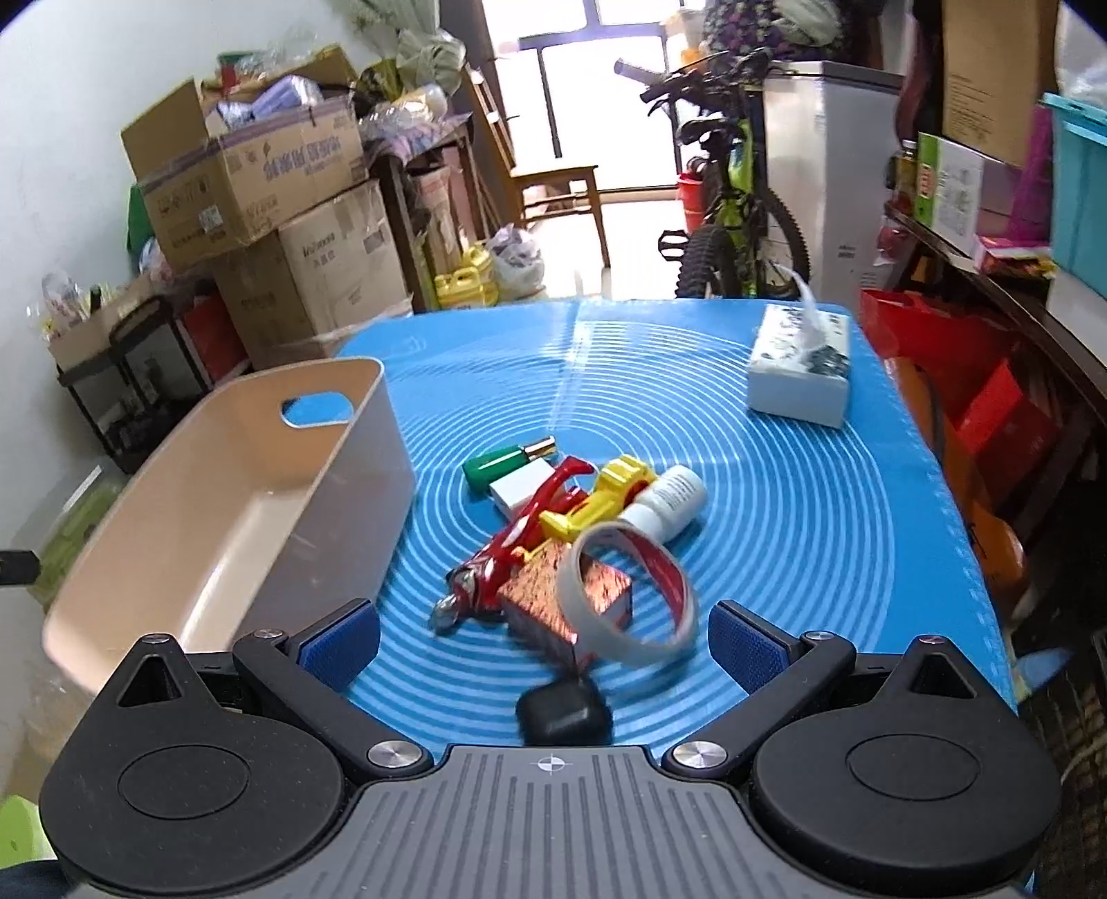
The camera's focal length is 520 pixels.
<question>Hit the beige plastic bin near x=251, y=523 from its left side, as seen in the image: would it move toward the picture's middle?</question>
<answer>yes</answer>
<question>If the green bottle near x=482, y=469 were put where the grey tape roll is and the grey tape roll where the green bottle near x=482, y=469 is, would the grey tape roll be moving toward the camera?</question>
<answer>no</answer>
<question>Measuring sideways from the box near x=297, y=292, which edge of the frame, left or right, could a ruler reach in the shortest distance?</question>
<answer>left</answer>
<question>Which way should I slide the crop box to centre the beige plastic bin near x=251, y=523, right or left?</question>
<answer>left</answer>
